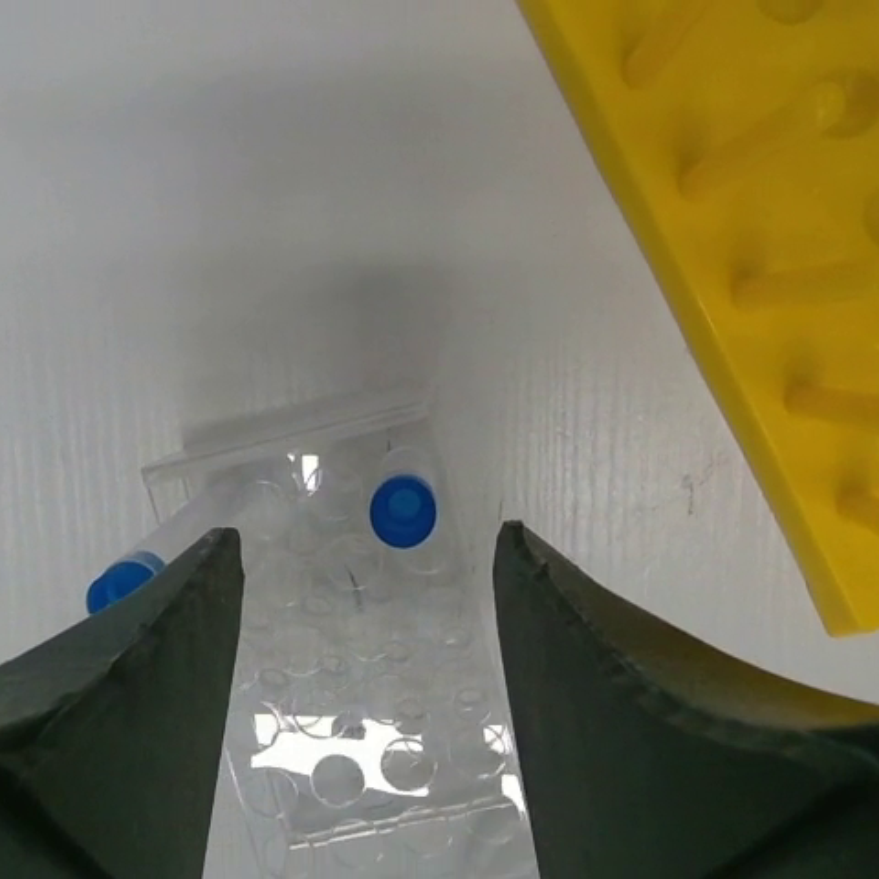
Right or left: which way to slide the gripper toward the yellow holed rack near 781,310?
right

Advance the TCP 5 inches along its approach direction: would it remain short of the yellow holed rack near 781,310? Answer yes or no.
no

